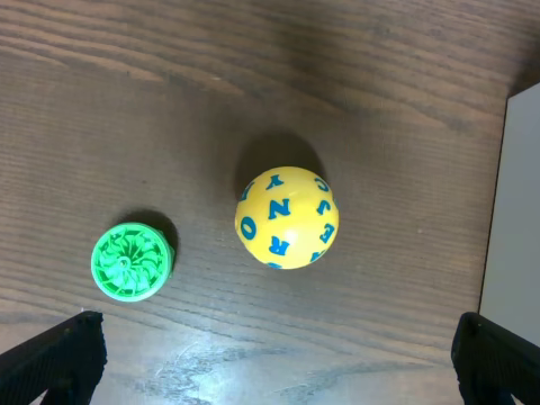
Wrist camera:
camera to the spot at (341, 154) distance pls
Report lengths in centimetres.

Maybe 27.9 cm.

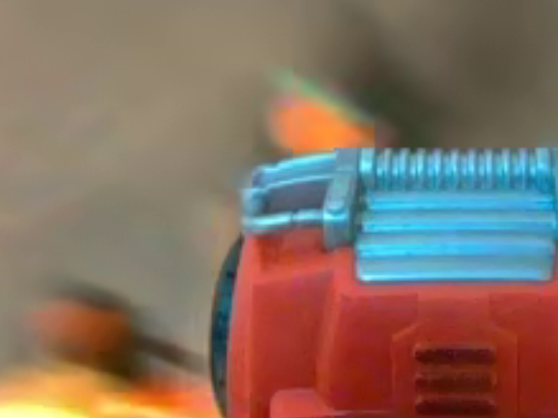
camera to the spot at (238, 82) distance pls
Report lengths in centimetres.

Maybe 29.6 cm.

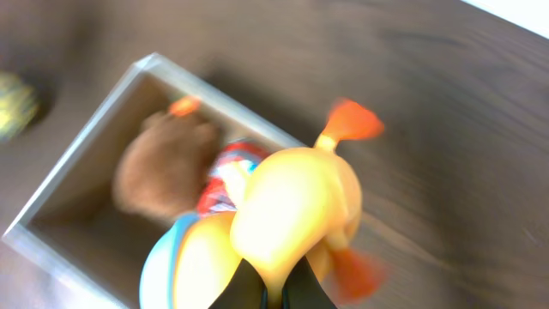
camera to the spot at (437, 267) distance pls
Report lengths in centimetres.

Maybe 31.5 cm.

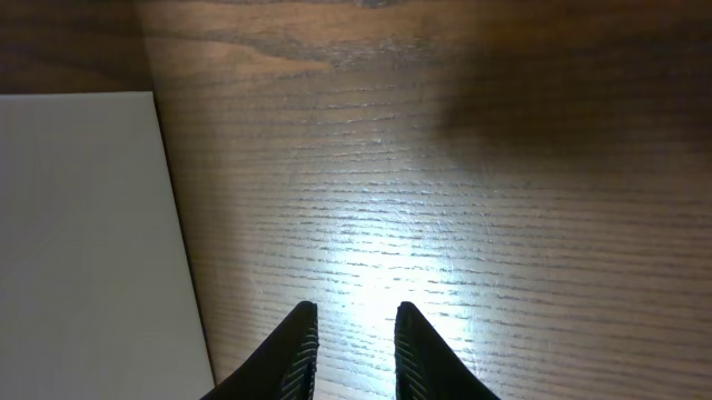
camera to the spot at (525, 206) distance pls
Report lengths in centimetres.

Maybe 13.1 cm.

